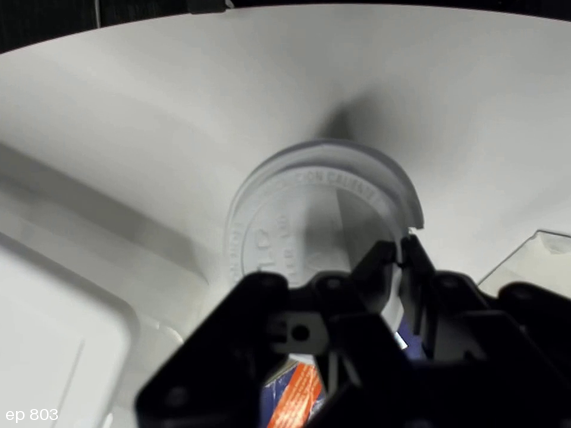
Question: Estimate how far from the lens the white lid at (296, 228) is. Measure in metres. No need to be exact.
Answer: 0.19 metres.

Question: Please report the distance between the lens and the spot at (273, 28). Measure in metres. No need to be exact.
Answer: 0.32 metres.

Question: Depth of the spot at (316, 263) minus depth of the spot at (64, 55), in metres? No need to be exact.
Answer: -0.15 metres.

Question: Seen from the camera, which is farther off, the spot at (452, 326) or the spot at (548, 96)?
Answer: The spot at (548, 96).

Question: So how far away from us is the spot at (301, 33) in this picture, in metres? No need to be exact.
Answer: 0.31 metres.

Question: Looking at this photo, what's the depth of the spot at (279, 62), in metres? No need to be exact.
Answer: 0.32 metres.

